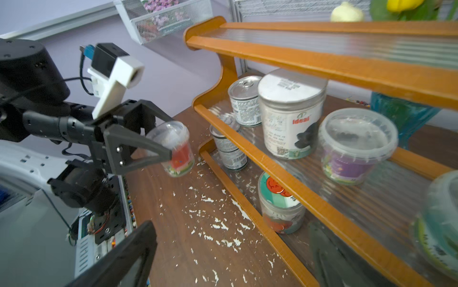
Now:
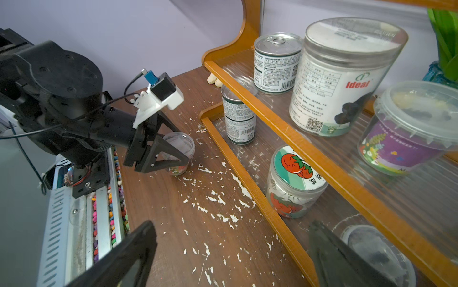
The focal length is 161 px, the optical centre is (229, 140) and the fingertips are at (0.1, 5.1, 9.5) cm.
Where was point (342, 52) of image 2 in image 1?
[280, 102]
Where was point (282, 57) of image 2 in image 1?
[250, 99]
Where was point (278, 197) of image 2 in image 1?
[270, 216]
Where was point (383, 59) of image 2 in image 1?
[313, 101]
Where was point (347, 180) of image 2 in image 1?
[311, 196]
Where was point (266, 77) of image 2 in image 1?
[242, 115]
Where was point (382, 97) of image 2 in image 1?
[321, 127]
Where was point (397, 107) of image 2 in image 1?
[329, 135]
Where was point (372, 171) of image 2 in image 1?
[334, 183]
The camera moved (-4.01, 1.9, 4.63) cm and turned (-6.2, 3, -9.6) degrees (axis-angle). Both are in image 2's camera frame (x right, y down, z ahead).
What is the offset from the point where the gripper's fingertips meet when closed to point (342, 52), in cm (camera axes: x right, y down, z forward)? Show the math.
Match in image 1: (280, 102)
Lens distortion: small
Corrected for the turn = (280, 102) rotated by (6.2, -3, 9.6) degrees = (279, 93)
Parallax in x = 279 - 342 = -63 px
Pixels from centre = 279 - 229 = 50 px
Depth = (focal length * move right - pixels from centre * move ahead) / parallax = (161 * (-4.01) - 50 * 4.63) / (-63) = (-645.61 - 231.5) / (-63) = -877.11 / (-63) = 13.9 cm
Right of the camera ~ 9.8 cm
Down from the camera ~ -7.1 cm
Offset = (right, down, depth) - fingertips = (9.8, -7.1, 13.9) - (0.1, 5.1, 9.5) = (9.7, -12.2, 4.4) cm
Is that point where the fingertips would close? no
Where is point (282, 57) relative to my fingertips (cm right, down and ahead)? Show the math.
Match in image 1: (250, 99)
Lens distortion: small
Corrected for the turn = (250, 99) rotated by (6.2, -3, 9.6) degrees = (250, 84)
Parallax in x = 250 - 282 = -32 px
Pixels from centre = 250 - 229 = 21 px
Depth = (focal length * move right - pixels from centre * move ahead) / parallax = (161 * (-4.01) - 21 * 4.63) / (-32) = (-645.61 - 97.23) / (-32) = -742.84 / (-32) = 23.2 cm
Right of the camera ~ 7.6 cm
Down from the camera ~ -11.1 cm
Offset = (right, down, depth) - fingertips = (7.6, -11.1, 23.2) - (0.1, 5.1, 9.5) = (7.5, -16.2, 13.7) cm
Is that point where the fingertips would close? no
